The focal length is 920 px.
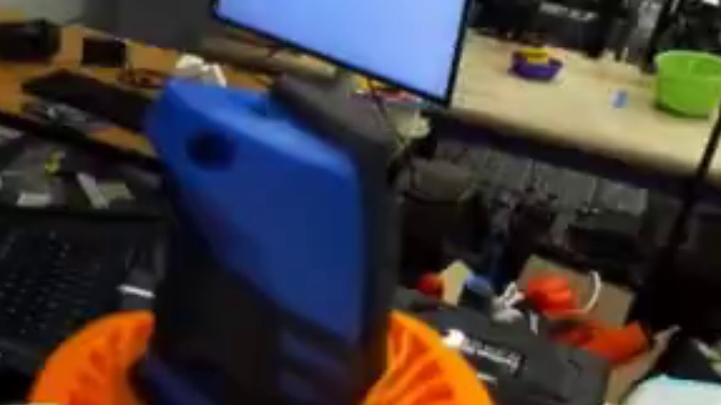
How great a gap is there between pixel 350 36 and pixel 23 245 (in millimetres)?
808

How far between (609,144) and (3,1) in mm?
1908

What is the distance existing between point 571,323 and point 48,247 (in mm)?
637

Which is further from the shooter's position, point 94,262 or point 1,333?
point 94,262

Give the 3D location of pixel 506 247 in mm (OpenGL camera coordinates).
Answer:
(440, -143, -2917)

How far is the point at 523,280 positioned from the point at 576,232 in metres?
1.750

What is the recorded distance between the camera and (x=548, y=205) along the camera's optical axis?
3051 millimetres

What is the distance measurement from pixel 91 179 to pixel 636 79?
1727 mm

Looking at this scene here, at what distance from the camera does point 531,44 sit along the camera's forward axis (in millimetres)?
3045

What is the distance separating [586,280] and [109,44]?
42.96 inches

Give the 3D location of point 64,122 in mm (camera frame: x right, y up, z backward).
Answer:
(-501, 138, -1514)

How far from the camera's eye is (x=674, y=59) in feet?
8.516

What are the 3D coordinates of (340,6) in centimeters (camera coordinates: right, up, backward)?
(-3.8, 32.5, -156.5)

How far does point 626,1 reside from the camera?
15.920 ft

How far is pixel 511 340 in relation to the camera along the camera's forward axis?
2.710ft

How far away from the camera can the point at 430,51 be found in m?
1.459

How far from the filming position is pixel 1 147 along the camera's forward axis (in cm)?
312.6

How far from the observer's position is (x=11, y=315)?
0.787 metres

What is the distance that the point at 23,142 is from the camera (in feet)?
10.524
